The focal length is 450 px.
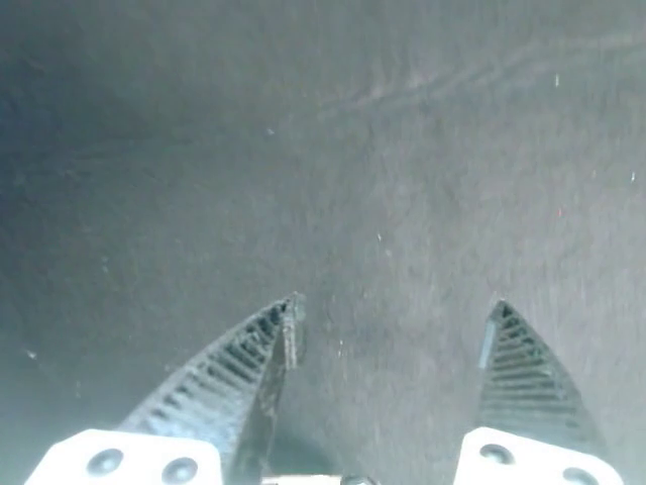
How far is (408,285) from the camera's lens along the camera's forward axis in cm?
24.7

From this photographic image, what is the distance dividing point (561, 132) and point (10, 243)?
29.7 cm

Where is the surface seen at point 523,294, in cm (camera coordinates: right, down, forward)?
(10.2, 2.8, 24.7)

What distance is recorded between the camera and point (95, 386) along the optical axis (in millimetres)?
262

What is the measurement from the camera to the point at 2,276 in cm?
25.2

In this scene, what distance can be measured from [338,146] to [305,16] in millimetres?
64

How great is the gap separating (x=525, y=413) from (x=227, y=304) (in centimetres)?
18.7

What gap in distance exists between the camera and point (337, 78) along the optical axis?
0.752 ft

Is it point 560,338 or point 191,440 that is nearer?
point 191,440

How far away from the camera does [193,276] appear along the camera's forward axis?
24.9 cm

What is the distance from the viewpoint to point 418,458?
0.268 m

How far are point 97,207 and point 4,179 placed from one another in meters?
0.051

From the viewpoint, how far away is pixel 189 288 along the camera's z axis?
250 mm

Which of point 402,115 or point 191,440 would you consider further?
point 402,115

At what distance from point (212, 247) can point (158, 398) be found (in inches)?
6.34

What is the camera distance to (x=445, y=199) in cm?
23.9

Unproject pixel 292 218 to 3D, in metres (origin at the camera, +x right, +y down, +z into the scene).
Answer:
(-0.022, -0.013, 0.242)

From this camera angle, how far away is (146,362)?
259 mm

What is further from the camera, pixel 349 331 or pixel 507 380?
pixel 349 331

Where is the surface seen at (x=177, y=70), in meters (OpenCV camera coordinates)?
(-0.079, -0.087, 0.230)

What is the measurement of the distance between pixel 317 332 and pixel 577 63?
0.193m
